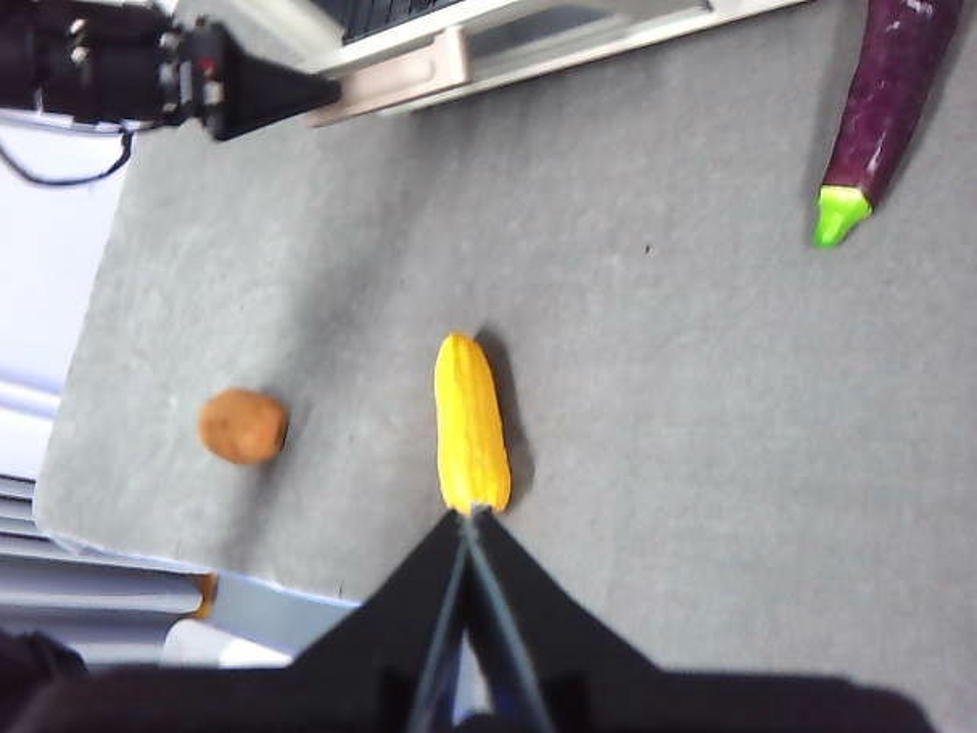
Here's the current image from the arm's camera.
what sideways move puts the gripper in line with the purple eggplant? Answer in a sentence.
The left/right displacement of the purple eggplant relative to the tool tip is 22.0 cm right.

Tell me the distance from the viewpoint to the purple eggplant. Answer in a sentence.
The estimated depth of the purple eggplant from the camera is 36.8 cm.

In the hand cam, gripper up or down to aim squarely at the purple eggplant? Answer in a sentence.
Seen from the hand camera, aiming at the purple eggplant calls for a shift up.

